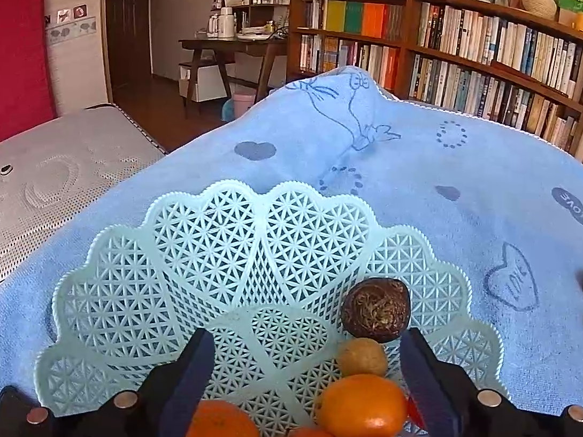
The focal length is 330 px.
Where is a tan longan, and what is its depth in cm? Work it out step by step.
Pixel: (362, 357)
Edges: (336, 358), (386, 357)
Apparent size = √((386 − 336)² + (358 − 357)²) = 50 px
Real size ≈ 2.7 cm
Distance = focal length × real size ÷ apparent size = 330 × 2.7 ÷ 50 = 17.8 cm
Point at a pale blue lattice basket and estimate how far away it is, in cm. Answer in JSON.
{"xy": [180, 274], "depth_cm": 18.7}
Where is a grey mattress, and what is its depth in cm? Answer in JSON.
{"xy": [41, 199], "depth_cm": 90.4}
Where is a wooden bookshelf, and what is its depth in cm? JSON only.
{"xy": [469, 50], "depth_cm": 104.3}
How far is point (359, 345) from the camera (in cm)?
16.8
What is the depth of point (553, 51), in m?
0.774
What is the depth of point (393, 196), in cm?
30.5
